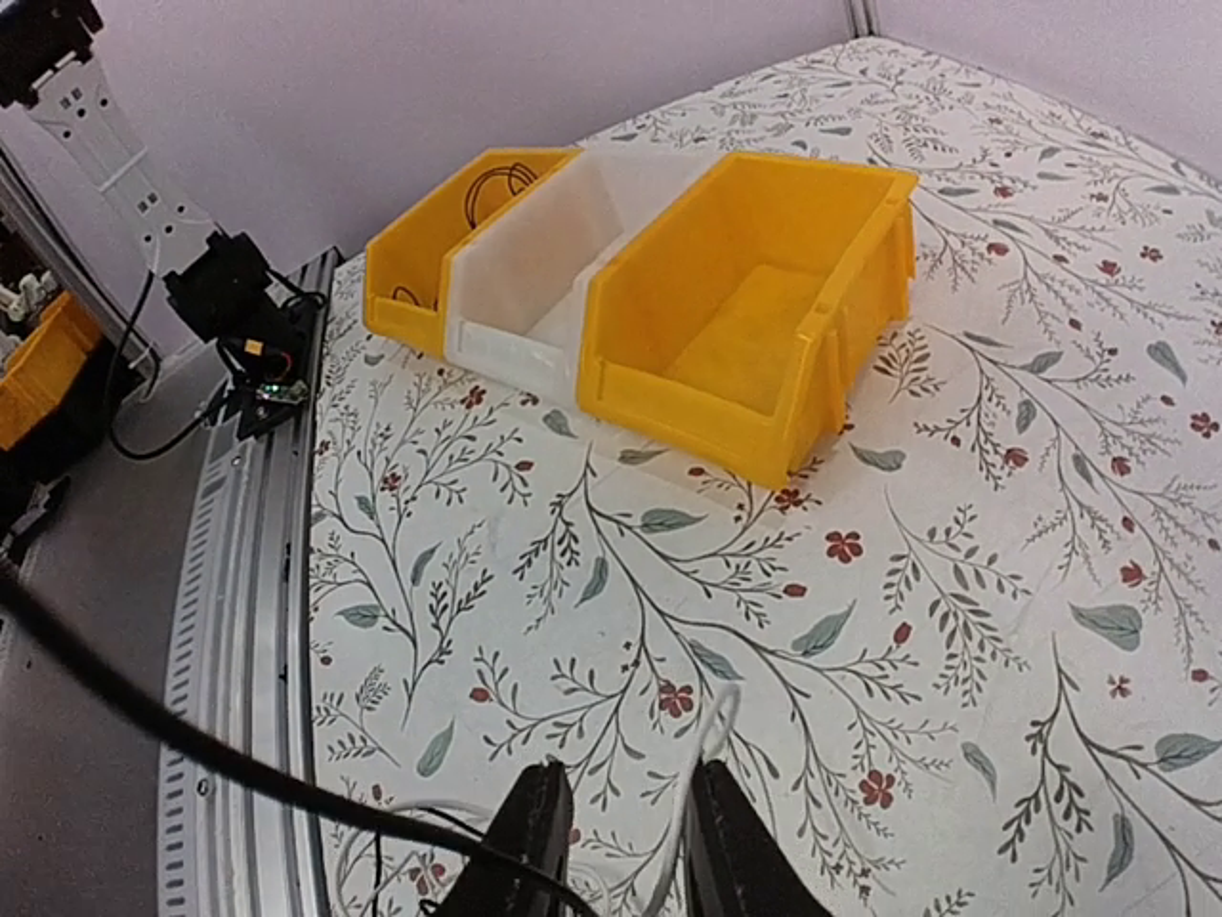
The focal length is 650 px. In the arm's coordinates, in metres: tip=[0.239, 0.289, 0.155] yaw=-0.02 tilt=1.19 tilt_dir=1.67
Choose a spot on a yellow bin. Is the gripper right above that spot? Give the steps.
Yellow bin: pixel (736, 319)
Spot straight below the gripper: (749, 863)
Gap right in the picture ≈ 0.033 m
Gap up in the picture ≈ 0.285 m
Picture right, in the arm's axes = (cos(yaw), sin(yaw)) = (cos(-0.02), sin(-0.02)) = (1.000, -0.020)
Picture up, in the arm's axes = (-sin(yaw), cos(yaw)) = (0.020, 1.000)
Move = gap right × picture right + gap up × picture up = 0.033 × (1.000, -0.020) + 0.285 × (0.020, 1.000) = (0.039, 0.284) m
Goal = tip + move = (0.239, 0.289) + (0.039, 0.284) = (0.278, 0.573) m
Distance to move = √(0.039² + 0.284²) = 0.287 m
Lined up (within 0.02 m)? 0.287 ≥ 0.02, so no
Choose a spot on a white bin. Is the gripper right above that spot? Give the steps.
White bin: pixel (520, 277)
Spot straight below the gripper: (749, 863)
Gap right in the picture ≈ -0.095 m
Gap up in the picture ≈ 0.343 m
Picture right, in the arm's axes = (cos(yaw), sin(yaw)) = (cos(-0.02), sin(-0.02)) = (1.000, -0.020)
Picture up, in the arm's axes = (-sin(yaw), cos(yaw)) = (0.020, 1.000)
Move = gap right × picture right + gap up × picture up = -0.095 × (1.000, -0.020) + 0.343 × (0.020, 1.000) = (-0.088, 0.345) m
Goal = tip + move = (0.239, 0.289) + (-0.088, 0.345) = (0.151, 0.634) m
Distance to move = √((-0.088)² + 0.345²) = 0.356 m
Lined up (within 0.02 m)? 0.356 ≥ 0.02, so no
